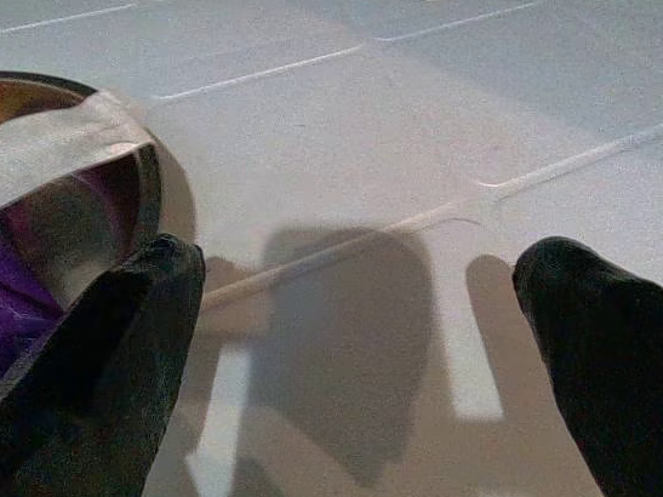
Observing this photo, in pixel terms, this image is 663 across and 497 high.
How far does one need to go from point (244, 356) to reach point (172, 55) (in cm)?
17.7

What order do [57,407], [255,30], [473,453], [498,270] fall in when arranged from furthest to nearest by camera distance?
1. [255,30]
2. [498,270]
3. [473,453]
4. [57,407]

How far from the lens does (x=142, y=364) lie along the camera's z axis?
7.2cm

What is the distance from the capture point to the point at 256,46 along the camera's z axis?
0.245 m

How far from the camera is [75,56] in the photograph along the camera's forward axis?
0.246m

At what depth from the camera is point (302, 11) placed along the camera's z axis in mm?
272

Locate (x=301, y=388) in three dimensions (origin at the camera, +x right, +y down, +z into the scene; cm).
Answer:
(-0.8, 3.6, 12.7)

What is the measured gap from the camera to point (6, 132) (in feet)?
0.453

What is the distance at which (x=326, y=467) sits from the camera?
11.4cm

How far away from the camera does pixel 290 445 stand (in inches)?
4.64

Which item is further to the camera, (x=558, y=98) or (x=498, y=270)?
(x=558, y=98)

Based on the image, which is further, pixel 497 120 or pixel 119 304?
pixel 497 120

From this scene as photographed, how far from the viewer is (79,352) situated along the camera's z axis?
0.063 m

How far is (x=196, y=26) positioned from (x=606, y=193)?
0.220 m

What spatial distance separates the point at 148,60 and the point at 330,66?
0.092m

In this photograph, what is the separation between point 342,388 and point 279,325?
2.5cm

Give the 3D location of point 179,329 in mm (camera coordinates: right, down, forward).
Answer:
(-28, 15, 90)

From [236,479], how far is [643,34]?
0.893 feet

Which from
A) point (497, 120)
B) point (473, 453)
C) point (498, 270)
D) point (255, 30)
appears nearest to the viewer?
point (473, 453)

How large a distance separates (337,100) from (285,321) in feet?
0.365

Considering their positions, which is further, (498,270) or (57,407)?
(498,270)

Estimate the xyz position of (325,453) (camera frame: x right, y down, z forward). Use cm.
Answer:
(-0.1, 4.8, 11.6)

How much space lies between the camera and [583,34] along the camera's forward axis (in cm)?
24.4
